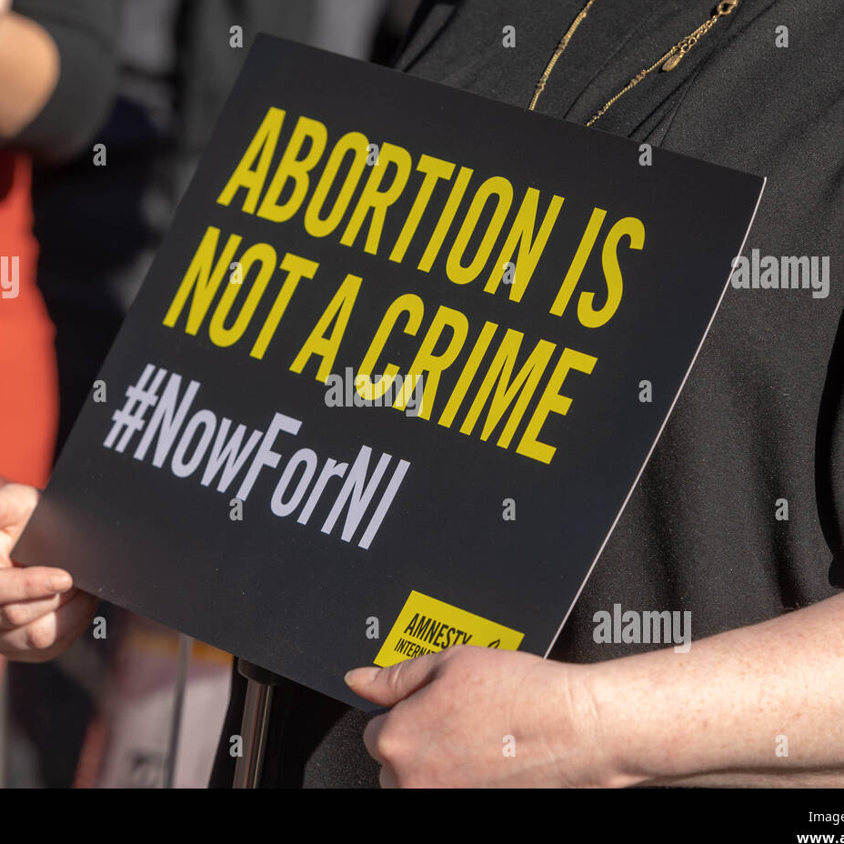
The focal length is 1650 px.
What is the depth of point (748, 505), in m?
0.825
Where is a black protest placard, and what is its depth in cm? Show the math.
Position in the image: (386, 369)
Edge pixels: (102, 594), (681, 156)
Size in pixels = √((681 − 102)² + (594 − 156)²) = 726 px
Actual size ≈ 36.0 cm
Depth = focal length × actual size ÷ size in pixels = 1650 × 36.0 ÷ 726 = 81.8 cm
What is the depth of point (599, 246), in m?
0.800
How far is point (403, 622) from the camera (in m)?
0.787
